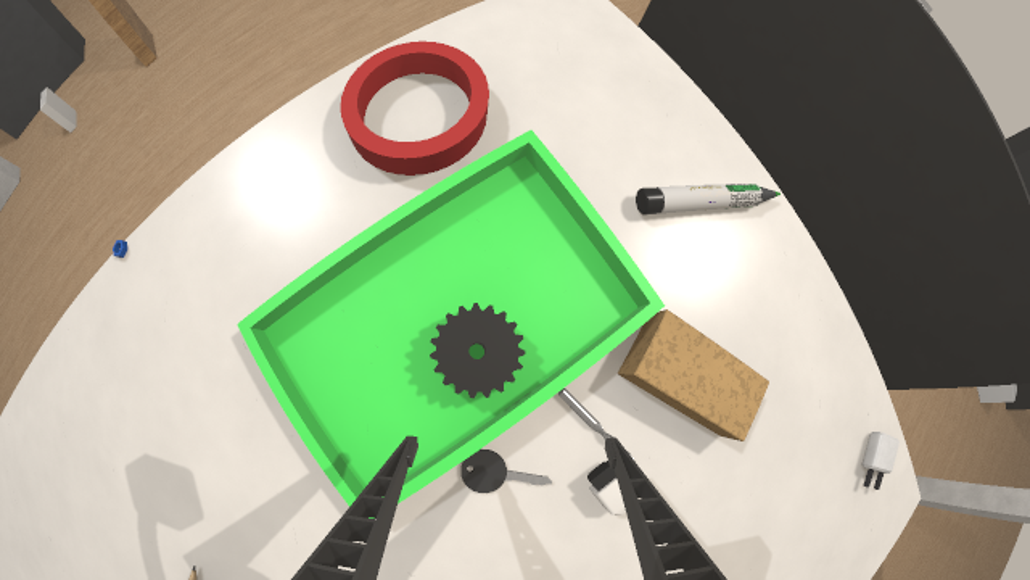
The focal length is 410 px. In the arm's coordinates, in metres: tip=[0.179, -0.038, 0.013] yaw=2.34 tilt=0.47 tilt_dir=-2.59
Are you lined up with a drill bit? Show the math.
Drill bit: pixel (583, 413)
Going straight down, the gripper lands at: (501, 427)
Error right in the image ≈ 0.049 m
Error up in the image ≈ 0.005 m
Image right, in the arm's axes = (cos(yaw), sin(yaw)) = (cos(2.34), sin(2.34)) = (-0.696, 0.718)
Image up, in the arm's axes = (-sin(yaw), cos(yaw)) = (-0.718, -0.696)
Move = error right * image right + error up * image up = 0.049 * (-0.696, 0.718) + 0.005 * (-0.718, -0.696) = (-0.038, 0.032) m
Target = tip + move = (0.179, -0.038) + (-0.038, 0.032) = (0.141, -0.006) m
Length of the move = sqrt((-0.038)^2 + 0.032^2) = 0.050 m
Lined up (within 0.02 m)? 0.050 >= 0.02, so no
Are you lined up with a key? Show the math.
Key: pixel (493, 472)
Going straight down, the gripper lands at: (501, 427)
Error right in the image ≈ -0.004 m
Error up in the image ≈ -0.031 m
Image right, in the arm's axes = (cos(yaw), sin(yaw)) = (cos(2.34), sin(2.34)) = (-0.696, 0.718)
Image up, in the arm's axes = (-sin(yaw), cos(yaw)) = (-0.718, -0.696)
Move = error right * image right + error up * image up = -0.004 * (-0.696, 0.718) + (-0.031) * (-0.718, -0.696) = (0.025, 0.019) m
Target = tip + move = (0.179, -0.038) + (0.025, 0.019) = (0.204, -0.019) m
Length of the move = sqrt(0.025^2 + 0.019^2) = 0.031 m
Lined up (within 0.02 m)? 0.031 >= 0.02, so no
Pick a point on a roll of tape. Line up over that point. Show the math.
Roll of tape: pixel (403, 66)
Going straight down, the gripper lands at: (501, 427)
Error right in the image ≈ -0.075 m
Error up in the image ≈ 0.239 m
Image right, in the arm's axes = (cos(yaw), sin(yaw)) = (cos(2.34), sin(2.34)) = (-0.696, 0.718)
Image up, in the arm's axes = (-sin(yaw), cos(yaw)) = (-0.718, -0.696)
Move = error right * image right + error up * image up = -0.075 * (-0.696, 0.718) + 0.239 * (-0.718, -0.696) = (-0.119, -0.220) m
Target = tip + move = (0.179, -0.038) + (-0.119, -0.220) = (0.060, -0.258) m
Length of the move = sqrt((-0.119)^2 + (-0.220)^2) = 0.250 m
Already lined up (within 0.02 m)? 0.250 >= 0.02, so no
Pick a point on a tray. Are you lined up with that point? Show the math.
Tray: pixel (406, 282)
Going straight down, the gripper lands at: (501, 427)
Error right in the image ≈ -0.057 m
Error up in the image ≈ 0.082 m
Image right, in the arm's axes = (cos(yaw), sin(yaw)) = (cos(2.34), sin(2.34)) = (-0.696, 0.718)
Image up, in the arm's axes = (-sin(yaw), cos(yaw)) = (-0.718, -0.696)
Move = error right * image right + error up * image up = -0.057 * (-0.696, 0.718) + 0.082 * (-0.718, -0.696) = (-0.019, -0.098) m
Target = tip + move = (0.179, -0.038) + (-0.019, -0.098) = (0.160, -0.136) m
Length of the move = sqrt((-0.019)^2 + (-0.098)^2) = 0.100 m
Lined up (within 0.02 m)? 0.100 >= 0.02, so no
